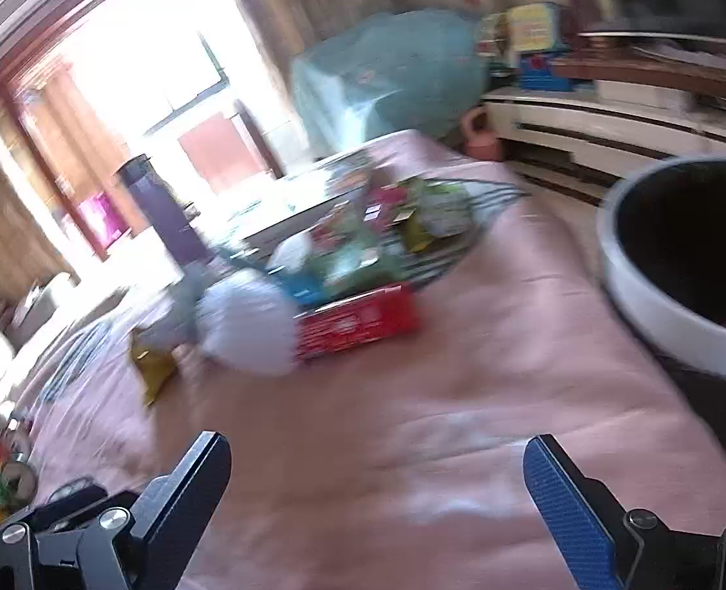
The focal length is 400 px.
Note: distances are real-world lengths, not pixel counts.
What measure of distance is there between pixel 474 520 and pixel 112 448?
12.47 inches

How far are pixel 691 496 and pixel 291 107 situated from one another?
2473mm

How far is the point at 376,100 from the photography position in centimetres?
146.3

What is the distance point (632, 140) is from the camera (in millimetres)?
882

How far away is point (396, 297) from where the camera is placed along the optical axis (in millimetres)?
240

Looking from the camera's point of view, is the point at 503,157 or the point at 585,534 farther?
the point at 503,157

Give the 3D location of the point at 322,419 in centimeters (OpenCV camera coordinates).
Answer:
(-2.3, 7.0, 21.9)

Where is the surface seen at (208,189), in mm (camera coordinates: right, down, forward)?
(-1482, -1030, 3550)

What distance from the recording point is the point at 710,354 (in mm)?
122

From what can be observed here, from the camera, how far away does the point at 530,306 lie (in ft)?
0.683

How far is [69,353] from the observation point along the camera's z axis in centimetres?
55.7

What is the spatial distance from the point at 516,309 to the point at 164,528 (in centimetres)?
20.1

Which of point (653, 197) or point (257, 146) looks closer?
point (653, 197)

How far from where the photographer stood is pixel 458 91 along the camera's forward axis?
1.484m

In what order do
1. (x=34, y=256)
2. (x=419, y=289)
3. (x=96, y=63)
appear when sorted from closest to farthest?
(x=419, y=289)
(x=34, y=256)
(x=96, y=63)

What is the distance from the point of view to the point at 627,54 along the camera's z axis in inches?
33.27

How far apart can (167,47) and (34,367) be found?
9.754 ft

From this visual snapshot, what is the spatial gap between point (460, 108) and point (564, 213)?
0.692 meters

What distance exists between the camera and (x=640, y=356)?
0.489 feet

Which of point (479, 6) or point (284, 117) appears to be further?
point (284, 117)

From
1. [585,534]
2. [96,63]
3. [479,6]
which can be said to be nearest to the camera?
[585,534]

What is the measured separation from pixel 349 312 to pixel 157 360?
0.189m

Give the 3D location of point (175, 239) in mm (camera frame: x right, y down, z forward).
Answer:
(-269, -83, 528)
